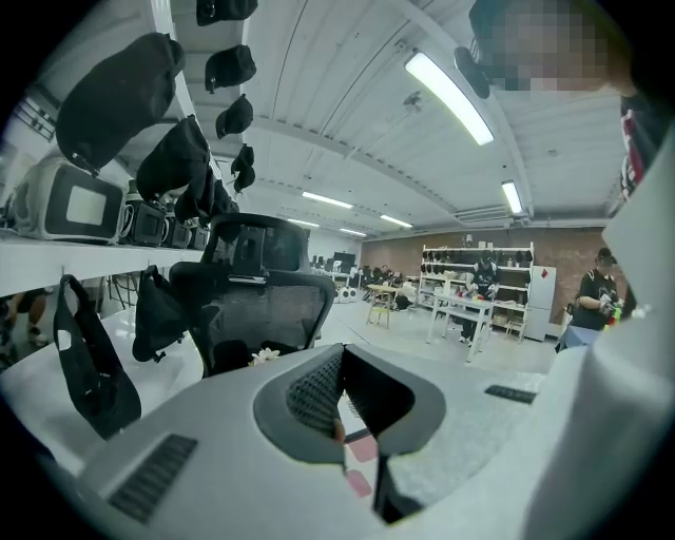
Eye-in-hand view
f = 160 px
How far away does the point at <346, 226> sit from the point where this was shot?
478.9cm
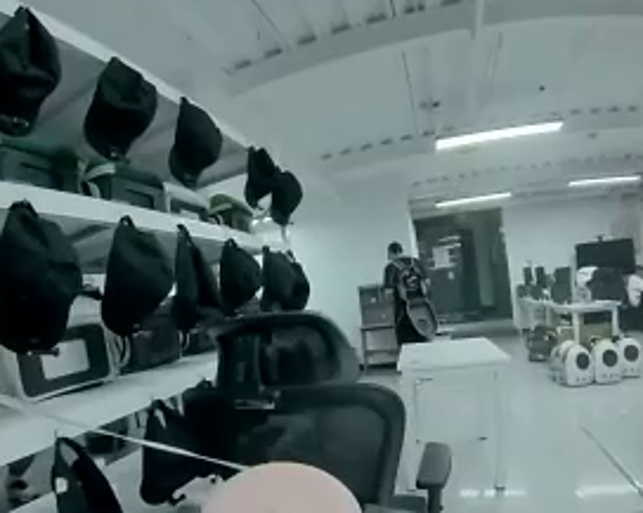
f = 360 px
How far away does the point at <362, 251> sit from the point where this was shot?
497.3cm
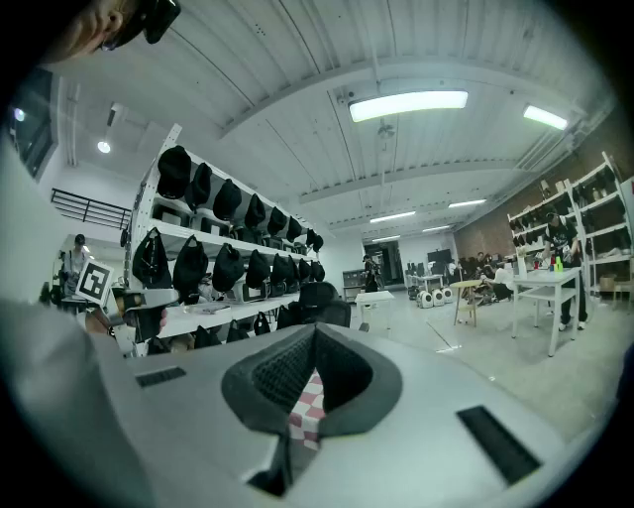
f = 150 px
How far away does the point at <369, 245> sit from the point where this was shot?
505.2cm
